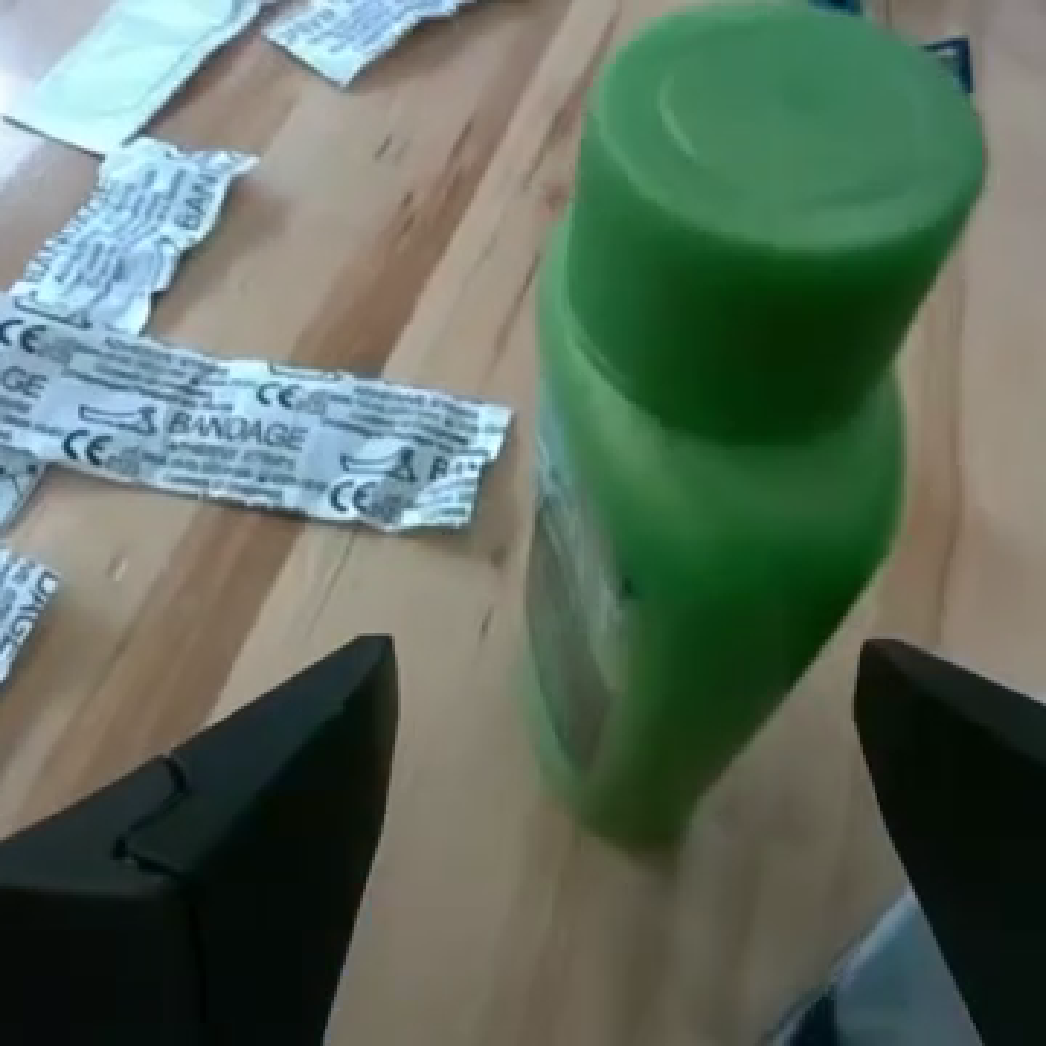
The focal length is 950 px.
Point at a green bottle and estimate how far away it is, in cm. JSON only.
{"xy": [783, 158], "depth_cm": 5.3}
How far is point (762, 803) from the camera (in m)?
0.130
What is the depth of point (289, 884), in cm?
7.6
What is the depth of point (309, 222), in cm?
18.2
